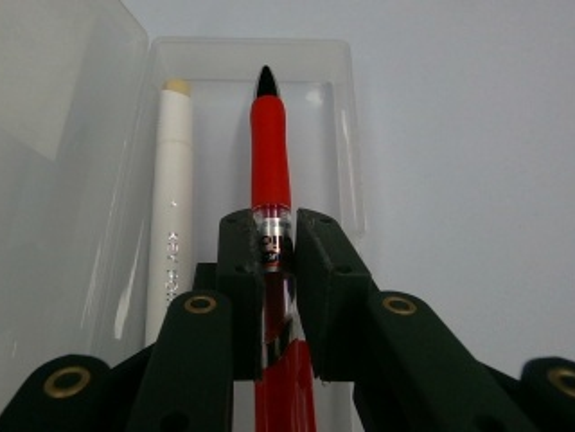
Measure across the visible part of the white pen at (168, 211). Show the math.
Real size ≈ 1.3 cm
Opposite edges: (153, 210), (193, 213)
Apparent size = √((193 - 153)² + (213 - 210)²) = 40 px
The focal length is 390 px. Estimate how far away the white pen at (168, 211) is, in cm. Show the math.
Distance = focal length · real size / apparent size = 390 · 1.3 / 40 = 12.7 cm
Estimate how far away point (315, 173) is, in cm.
14.1
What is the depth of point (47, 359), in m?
0.12
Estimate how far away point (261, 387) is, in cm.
8.5
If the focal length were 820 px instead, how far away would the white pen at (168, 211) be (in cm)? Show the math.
Distance = focal length · real size / apparent size = 820 · 1.3 / 40 = 26.6 cm
